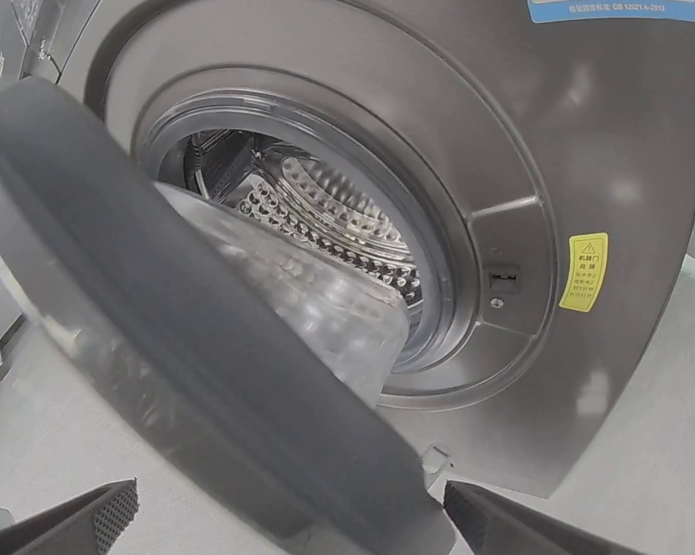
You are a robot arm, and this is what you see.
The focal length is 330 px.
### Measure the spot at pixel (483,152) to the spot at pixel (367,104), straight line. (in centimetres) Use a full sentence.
The spot at pixel (367,104) lies at a distance from the spot at pixel (483,152) of about 6.0cm.

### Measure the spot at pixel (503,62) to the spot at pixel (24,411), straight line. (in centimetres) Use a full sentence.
The spot at pixel (24,411) lies at a distance from the spot at pixel (503,62) of about 223.0cm.

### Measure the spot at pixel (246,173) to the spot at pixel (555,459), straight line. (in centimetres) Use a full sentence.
The spot at pixel (555,459) lies at a distance from the spot at pixel (246,173) of about 64.8cm.

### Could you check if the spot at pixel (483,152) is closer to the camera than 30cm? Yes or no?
Yes.

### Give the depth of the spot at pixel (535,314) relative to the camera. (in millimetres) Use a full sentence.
Seen from the camera, the spot at pixel (535,314) lies at a depth of 202mm.

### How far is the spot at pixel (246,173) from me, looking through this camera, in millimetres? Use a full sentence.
From the lens, the spot at pixel (246,173) is about 598mm away.

